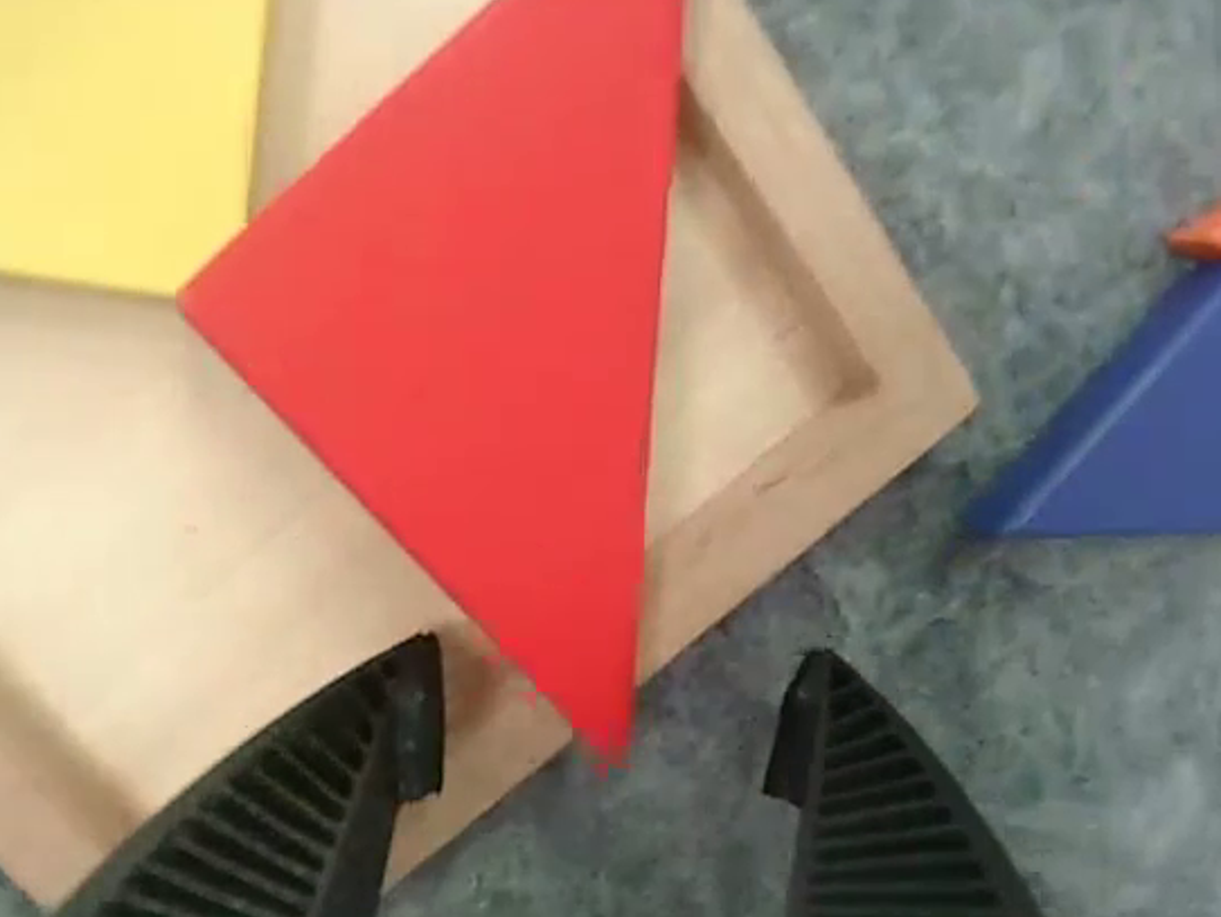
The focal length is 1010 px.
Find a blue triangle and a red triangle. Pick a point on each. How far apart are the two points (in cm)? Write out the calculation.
Blue triangle: at (1127, 456), depth: about 12.6 cm
Red triangle: at (438, 307), depth: about 10.3 cm
Gap across the image: about 8.4 cm
Depth gap = 12.6 - 10.3 = 2.3 cm
Total distance = sqrt(gap across the image^2 + depth gap^2) = sqrt(8.4^2 + 2.3^2) = 8.7 cm
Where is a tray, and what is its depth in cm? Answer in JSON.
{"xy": [66, 562], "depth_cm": 11.3}
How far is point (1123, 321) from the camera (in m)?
0.14
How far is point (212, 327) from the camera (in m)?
0.10
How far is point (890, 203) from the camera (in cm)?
12.6
